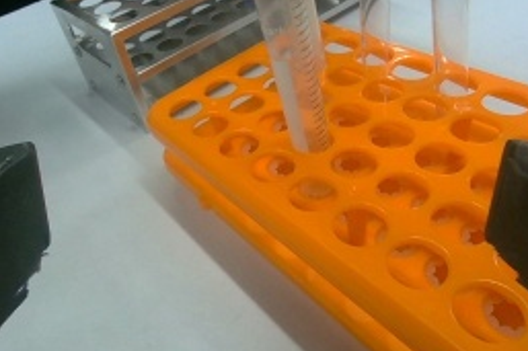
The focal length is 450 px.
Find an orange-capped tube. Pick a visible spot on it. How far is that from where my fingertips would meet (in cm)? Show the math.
Where the fingertips would meet: at (268, 185), depth ~ 11.2 cm
Orange-capped tube: at (292, 48), depth ~ 15.5 cm
Ahead = object depth - fingertip depth = 15.5 - 11.2 = 4.3 cm
Right of the fingertips ~ 1.2 cm
Down from the fingertips ~ -4.5 cm
Distance = sqrt(ahead**2 + right**2 + down**2) = sqrt(4.3**2 + 1.2**2 + (-4.5)**2) = 6.3 cm
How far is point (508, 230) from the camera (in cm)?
8.1
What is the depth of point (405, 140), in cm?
18.3
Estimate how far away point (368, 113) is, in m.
0.20
